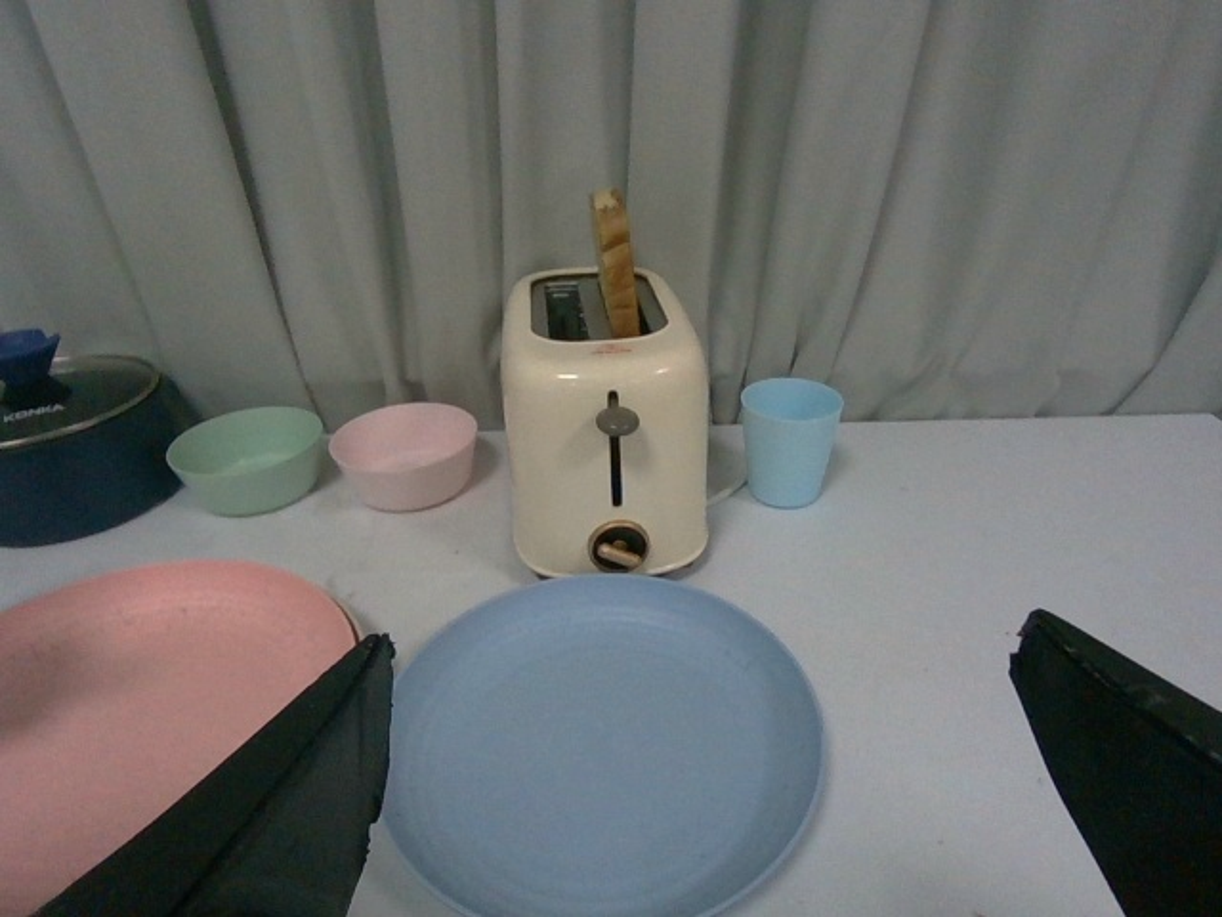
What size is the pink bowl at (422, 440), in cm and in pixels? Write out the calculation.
Physical span ≈ 11.0 cm
Edge pixels: (333, 457), (472, 457)
Span in the image = 472 - 333 = 139 px
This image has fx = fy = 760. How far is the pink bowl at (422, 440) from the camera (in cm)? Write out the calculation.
Depth = focal length * physical span / span in the image = 760 * 11.0 / 139 = 60.1 cm
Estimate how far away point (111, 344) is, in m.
0.649
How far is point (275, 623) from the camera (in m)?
0.479
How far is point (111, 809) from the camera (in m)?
0.374
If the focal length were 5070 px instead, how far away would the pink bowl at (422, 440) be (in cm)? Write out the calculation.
Depth = focal length * physical span / span in the image = 5070 * 11.0 / 139 = 401.2 cm
